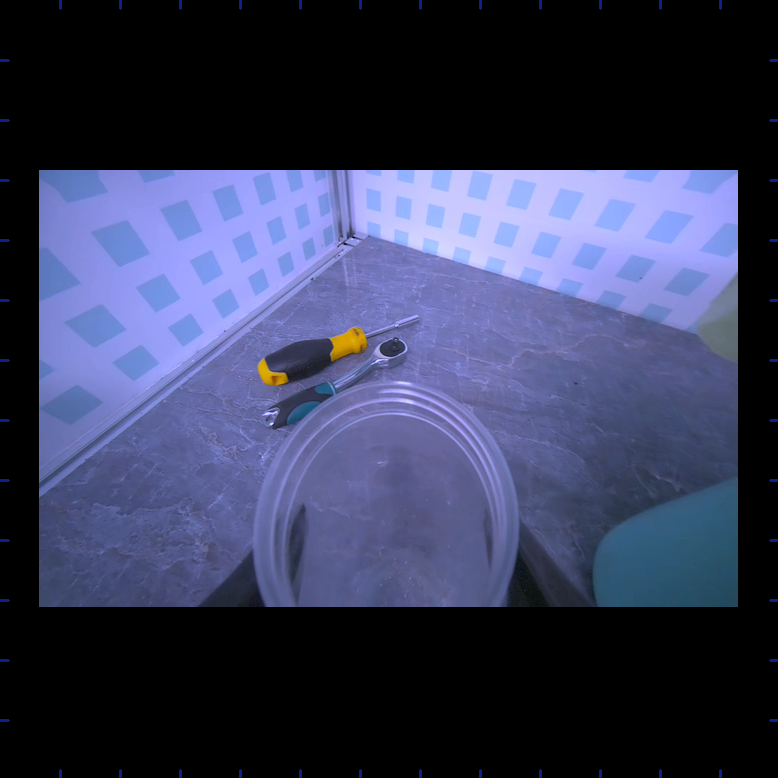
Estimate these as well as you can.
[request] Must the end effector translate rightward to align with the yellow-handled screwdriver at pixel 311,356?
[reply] no
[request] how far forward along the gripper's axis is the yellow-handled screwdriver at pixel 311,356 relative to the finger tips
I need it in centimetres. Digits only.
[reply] 15.6
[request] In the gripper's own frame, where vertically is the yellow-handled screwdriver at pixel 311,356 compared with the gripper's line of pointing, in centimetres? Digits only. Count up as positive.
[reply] +0.4
